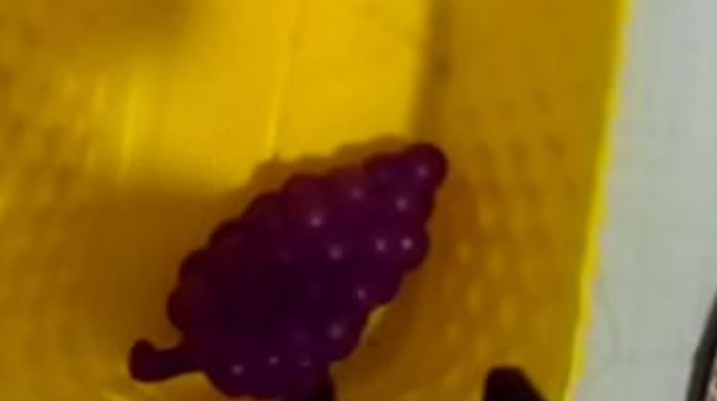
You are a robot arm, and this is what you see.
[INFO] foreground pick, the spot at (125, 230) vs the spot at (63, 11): The spot at (63, 11).
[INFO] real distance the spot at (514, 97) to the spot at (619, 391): 146 mm.
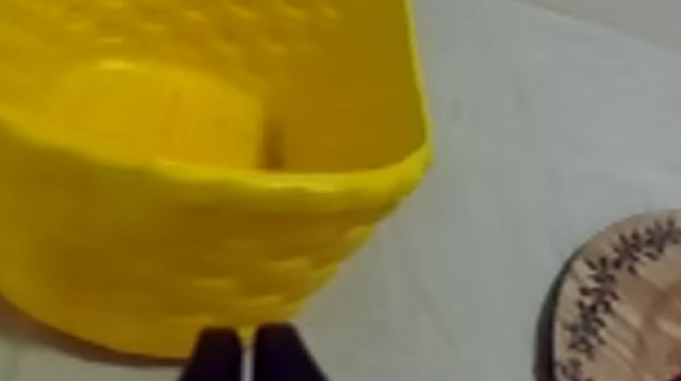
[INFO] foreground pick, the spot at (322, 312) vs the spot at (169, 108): The spot at (322, 312).
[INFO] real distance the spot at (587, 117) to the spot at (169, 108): 309 mm.
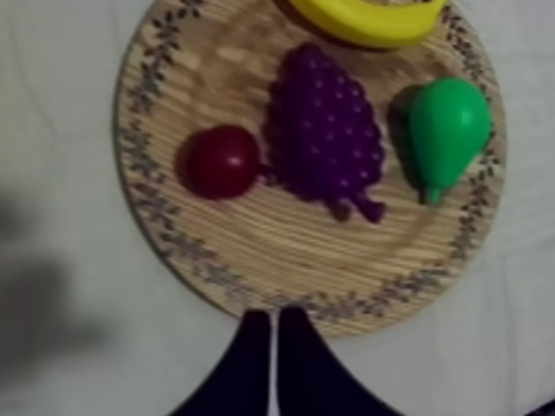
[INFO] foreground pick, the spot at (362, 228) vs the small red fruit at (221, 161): The small red fruit at (221, 161).
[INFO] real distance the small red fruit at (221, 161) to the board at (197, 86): 74 mm.
